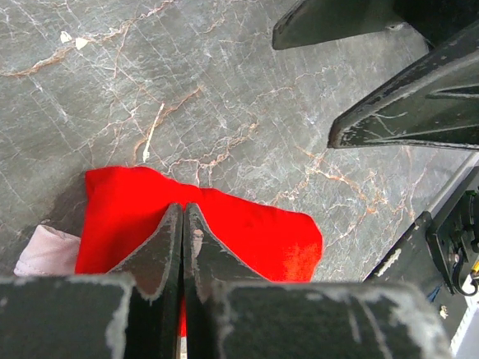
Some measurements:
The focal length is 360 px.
**Is the red cloth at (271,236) leftwards compared to the claw? Reply YES or NO.**
NO

